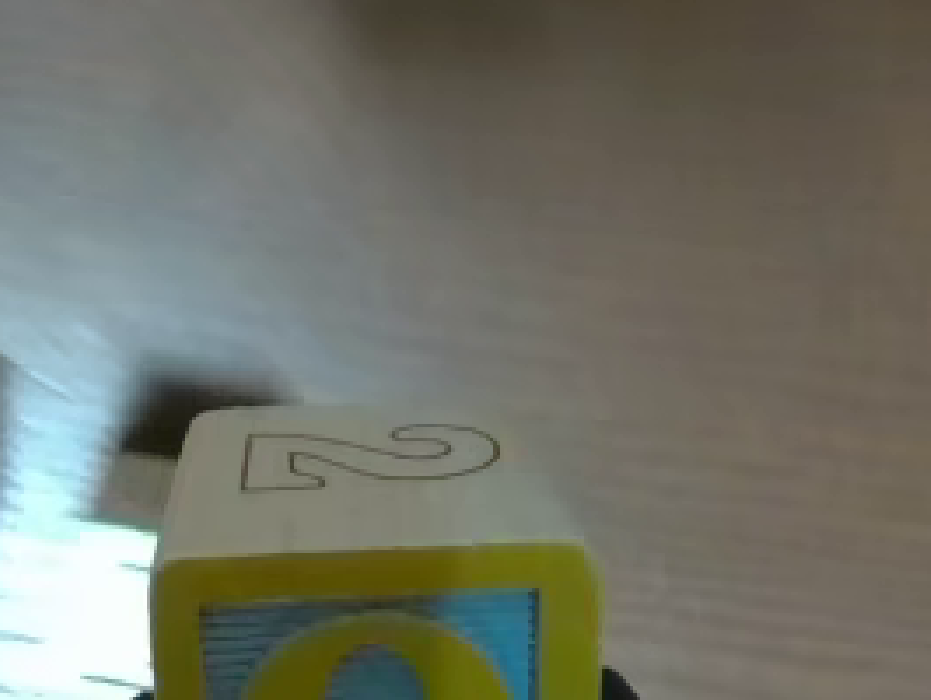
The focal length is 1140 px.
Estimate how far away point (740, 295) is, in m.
0.20
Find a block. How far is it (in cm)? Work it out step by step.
Pixel: (372, 575)
Edges: (155, 665), (600, 665)
Size in the image = 600 - 155 = 445 px
Real size ≈ 3.0 cm
Distance from the camera = focal length × real size / size in the image = 1140 × 3.0 / 445 = 7.7 cm
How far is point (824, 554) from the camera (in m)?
0.22
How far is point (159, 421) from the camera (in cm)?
20.2
